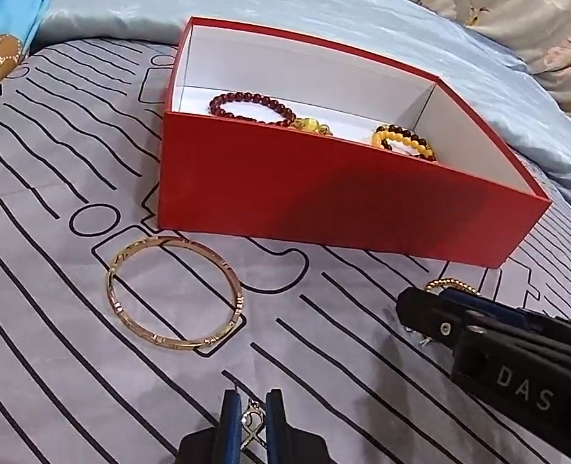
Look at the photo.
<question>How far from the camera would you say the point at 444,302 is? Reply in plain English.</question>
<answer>As far as I can tell, the point at 444,302 is 16.0 cm from the camera.</answer>
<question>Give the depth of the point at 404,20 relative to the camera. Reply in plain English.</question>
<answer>Seen from the camera, the point at 404,20 lies at a depth of 85.7 cm.</answer>
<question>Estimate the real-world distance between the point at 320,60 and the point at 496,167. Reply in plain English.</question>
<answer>The vector from the point at 320,60 to the point at 496,167 has a length of 16.7 cm.</answer>
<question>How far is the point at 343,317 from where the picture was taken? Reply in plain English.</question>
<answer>Looking through the camera, the point at 343,317 is about 18.2 cm away.</answer>
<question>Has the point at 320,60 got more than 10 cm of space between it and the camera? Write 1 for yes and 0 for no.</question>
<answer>1</answer>
